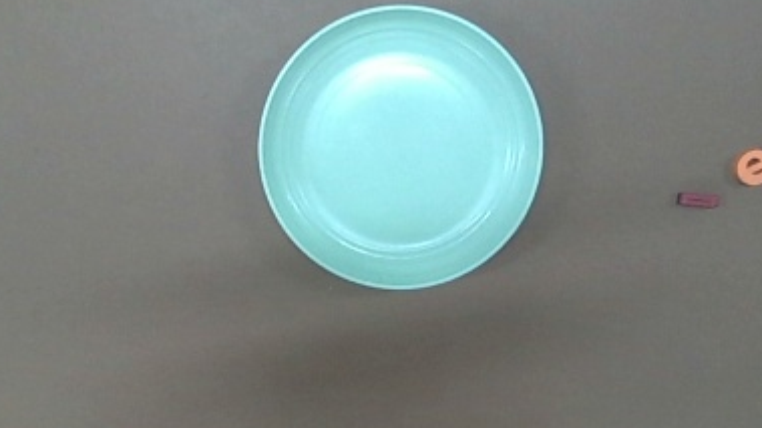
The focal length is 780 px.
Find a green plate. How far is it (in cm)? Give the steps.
Location: (403, 133)
Endpoints: (260, 147), (541, 147)
Size in pixels = 541 - 260 = 281 px
True size ≈ 19.5 cm
Depth = focal length · true size / size in pixels = 780 · 19.5 / 281 = 54.1 cm
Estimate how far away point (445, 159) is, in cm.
55.9
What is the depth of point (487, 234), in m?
0.556
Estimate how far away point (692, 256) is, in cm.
57.0
